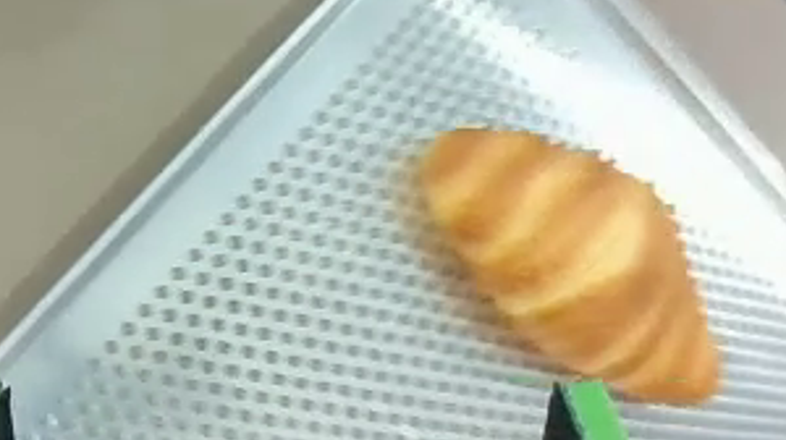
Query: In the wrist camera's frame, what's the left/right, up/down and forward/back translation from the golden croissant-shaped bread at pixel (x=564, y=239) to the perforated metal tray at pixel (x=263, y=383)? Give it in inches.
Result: left by 3.9in; down by 2.0in; forward by 0.5in
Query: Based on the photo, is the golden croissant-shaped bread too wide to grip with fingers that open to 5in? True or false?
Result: false
